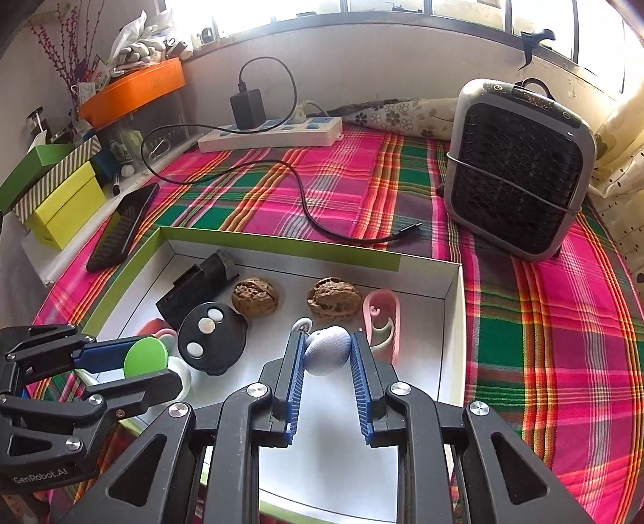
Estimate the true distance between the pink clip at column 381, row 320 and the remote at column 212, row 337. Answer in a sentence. The real-world distance between the pink clip at column 381, row 320 and the remote at column 212, row 337 is approximately 100 mm.
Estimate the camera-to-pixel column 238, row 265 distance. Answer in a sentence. From where the picture was taken, pixel column 238, row 265 is about 198 mm away.
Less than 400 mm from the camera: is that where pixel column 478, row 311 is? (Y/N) Y
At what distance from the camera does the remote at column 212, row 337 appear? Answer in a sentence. The remote at column 212, row 337 is at a depth of 141 mm.
